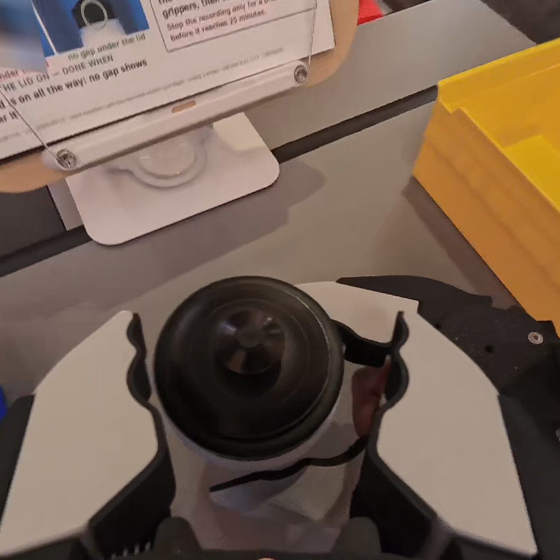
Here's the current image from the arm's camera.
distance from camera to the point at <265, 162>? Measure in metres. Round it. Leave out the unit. 0.44
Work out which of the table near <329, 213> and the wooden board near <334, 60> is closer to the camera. wooden board
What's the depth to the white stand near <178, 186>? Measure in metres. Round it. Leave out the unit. 0.42
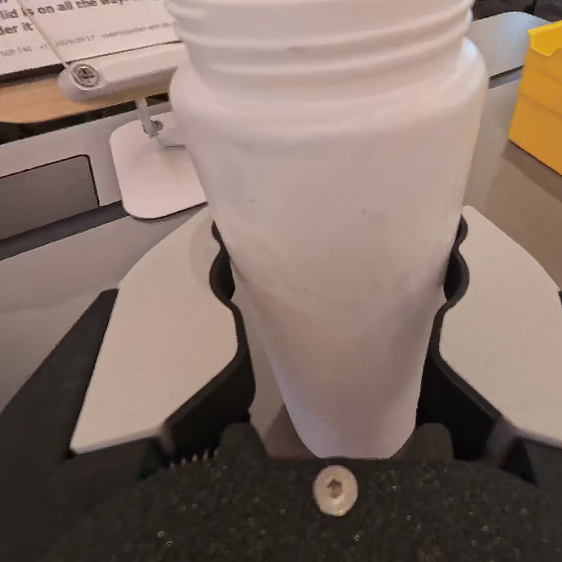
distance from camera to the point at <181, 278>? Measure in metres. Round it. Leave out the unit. 0.10
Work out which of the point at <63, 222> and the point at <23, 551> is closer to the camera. point at <23, 551>
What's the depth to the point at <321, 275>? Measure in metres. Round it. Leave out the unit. 0.09
